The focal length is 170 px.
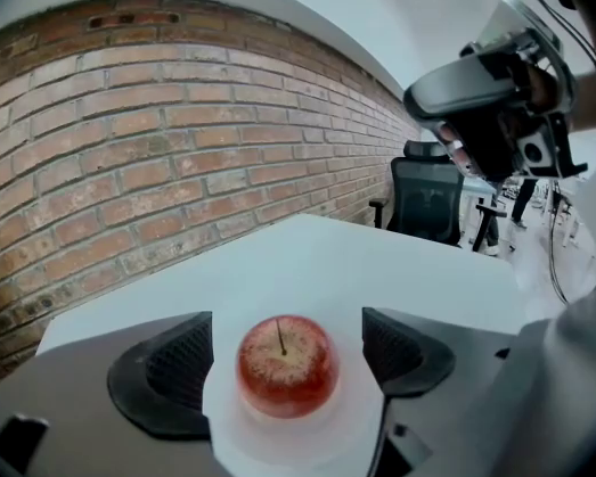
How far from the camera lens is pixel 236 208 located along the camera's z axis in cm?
43.7

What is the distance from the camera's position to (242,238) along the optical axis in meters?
0.454

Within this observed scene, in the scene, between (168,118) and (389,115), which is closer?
(168,118)

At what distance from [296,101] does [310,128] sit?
0.103 metres

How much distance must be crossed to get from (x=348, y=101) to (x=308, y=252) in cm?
76.9

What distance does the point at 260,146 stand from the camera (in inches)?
17.28

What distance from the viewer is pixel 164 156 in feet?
0.942

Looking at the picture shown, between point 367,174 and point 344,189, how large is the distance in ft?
0.873

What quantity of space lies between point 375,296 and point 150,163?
1.584 ft

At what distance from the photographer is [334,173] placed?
2.276ft

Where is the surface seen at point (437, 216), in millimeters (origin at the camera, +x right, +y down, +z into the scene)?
(902, -136, 942)

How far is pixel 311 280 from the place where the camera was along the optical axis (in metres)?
0.283

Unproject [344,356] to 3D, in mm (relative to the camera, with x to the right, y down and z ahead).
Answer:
(51, 127, 161)

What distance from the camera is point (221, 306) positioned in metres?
0.241

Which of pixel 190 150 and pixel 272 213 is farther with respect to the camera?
pixel 272 213

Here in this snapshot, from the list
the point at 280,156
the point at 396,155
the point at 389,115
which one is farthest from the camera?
the point at 396,155

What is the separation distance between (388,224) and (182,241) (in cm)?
116.9

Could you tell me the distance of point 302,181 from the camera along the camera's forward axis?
0.577 m

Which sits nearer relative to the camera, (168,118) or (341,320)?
(341,320)

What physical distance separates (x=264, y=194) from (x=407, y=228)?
0.989m

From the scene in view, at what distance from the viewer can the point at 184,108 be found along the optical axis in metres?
0.281

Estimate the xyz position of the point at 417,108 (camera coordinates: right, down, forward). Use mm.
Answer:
(75, -80, 79)

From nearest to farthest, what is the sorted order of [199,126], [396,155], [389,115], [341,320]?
1. [341,320]
2. [199,126]
3. [389,115]
4. [396,155]
